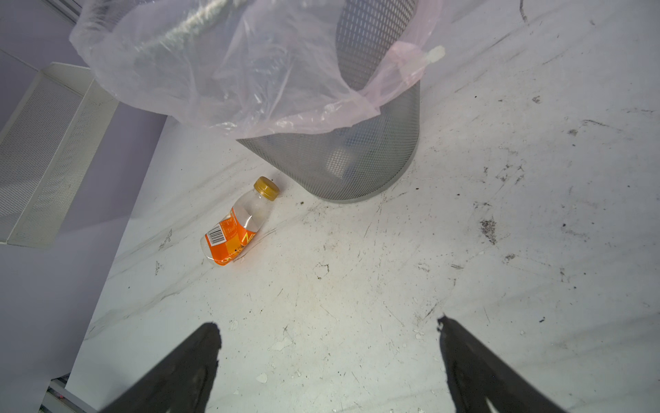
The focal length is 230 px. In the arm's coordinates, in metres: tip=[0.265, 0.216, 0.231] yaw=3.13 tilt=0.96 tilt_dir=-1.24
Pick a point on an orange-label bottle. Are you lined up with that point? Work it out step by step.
Orange-label bottle: at (232, 229)
Spot straight below the gripper: (403, 316)
Error right in the image ≈ -0.260 m
Error up in the image ≈ 0.126 m
Image right, in the arm's axes = (cos(yaw), sin(yaw)) = (cos(3.13), sin(3.13)) = (-1.000, 0.012)
Image up, in the arm's axes = (-sin(yaw), cos(yaw)) = (-0.012, -1.000)
Move = error right × image right + error up × image up = -0.260 × (-1.000, 0.012) + 0.126 × (-0.012, -1.000) = (0.258, -0.129) m
Goal = tip + move = (0.265, 0.216) + (0.258, -0.129) = (0.523, 0.087) m
Distance to move = √(0.258² + (-0.129)²) = 0.288 m
Lined up (within 0.02 m)? 0.288 ≥ 0.02, so no
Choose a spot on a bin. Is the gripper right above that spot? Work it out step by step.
Bin: at (356, 161)
Spot straight below the gripper: (403, 316)
Error right in the image ≈ -0.013 m
Error up in the image ≈ 0.141 m
Image right, in the arm's axes = (cos(yaw), sin(yaw)) = (cos(3.13), sin(3.13)) = (-1.000, 0.012)
Image up, in the arm's axes = (-sin(yaw), cos(yaw)) = (-0.012, -1.000)
Move = error right × image right + error up × image up = -0.013 × (-1.000, 0.012) + 0.141 × (-0.012, -1.000) = (0.011, -0.141) m
Goal = tip + move = (0.265, 0.216) + (0.011, -0.141) = (0.276, 0.075) m
Distance to move = √(0.011² + (-0.141)²) = 0.141 m
Lined up (within 0.02 m)? 0.141 ≥ 0.02, so no
